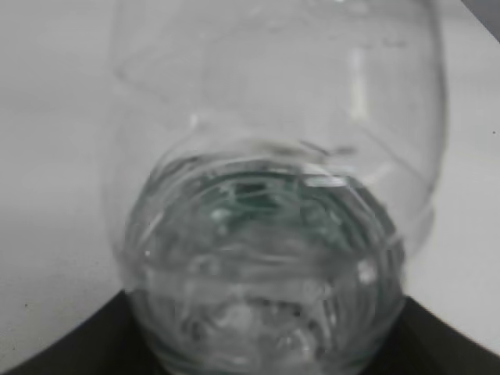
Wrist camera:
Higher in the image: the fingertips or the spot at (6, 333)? the fingertips
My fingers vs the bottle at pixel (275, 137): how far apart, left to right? 0.6 in right
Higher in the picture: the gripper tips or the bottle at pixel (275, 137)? the bottle at pixel (275, 137)
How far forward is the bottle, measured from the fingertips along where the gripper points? 7.3 in
